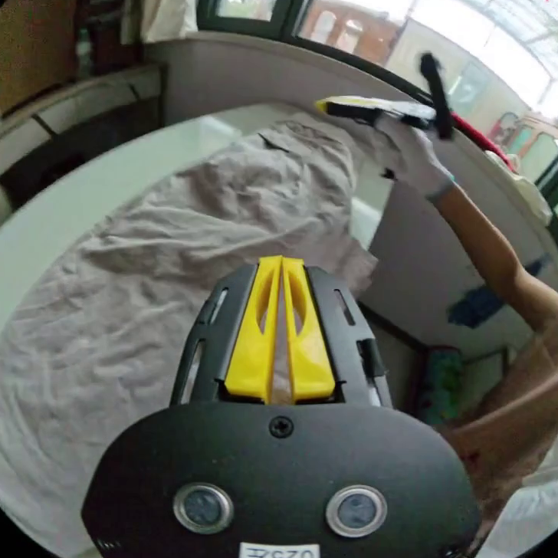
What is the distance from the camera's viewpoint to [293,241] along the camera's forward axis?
1.004 feet

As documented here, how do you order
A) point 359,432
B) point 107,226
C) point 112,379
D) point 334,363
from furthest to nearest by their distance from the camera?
point 107,226 > point 112,379 > point 334,363 > point 359,432

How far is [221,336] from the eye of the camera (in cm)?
7.8

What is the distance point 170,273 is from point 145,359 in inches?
4.29

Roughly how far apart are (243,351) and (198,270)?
212 millimetres

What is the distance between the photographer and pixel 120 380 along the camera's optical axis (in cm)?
18.6

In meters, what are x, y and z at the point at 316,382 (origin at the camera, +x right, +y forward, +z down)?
(0.012, 0.064, 0.033)

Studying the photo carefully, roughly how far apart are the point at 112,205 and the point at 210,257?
0.200m

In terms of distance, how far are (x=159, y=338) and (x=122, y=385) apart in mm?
70

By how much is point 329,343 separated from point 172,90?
1.299 metres

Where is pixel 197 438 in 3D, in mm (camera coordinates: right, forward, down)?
(-21, 46, 42)

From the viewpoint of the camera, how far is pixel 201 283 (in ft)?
0.852

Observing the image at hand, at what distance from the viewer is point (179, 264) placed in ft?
0.854

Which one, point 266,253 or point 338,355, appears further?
point 266,253

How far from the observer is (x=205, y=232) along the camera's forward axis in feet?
0.939

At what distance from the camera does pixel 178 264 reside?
260 mm

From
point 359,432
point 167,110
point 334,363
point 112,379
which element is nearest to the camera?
point 359,432

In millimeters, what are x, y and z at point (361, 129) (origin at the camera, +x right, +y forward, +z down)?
(263, 554, -478)

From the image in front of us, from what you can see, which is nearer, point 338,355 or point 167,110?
point 338,355

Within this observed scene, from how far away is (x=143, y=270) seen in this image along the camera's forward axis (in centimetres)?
24.7

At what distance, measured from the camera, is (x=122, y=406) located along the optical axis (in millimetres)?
173

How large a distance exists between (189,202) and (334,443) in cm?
33.8
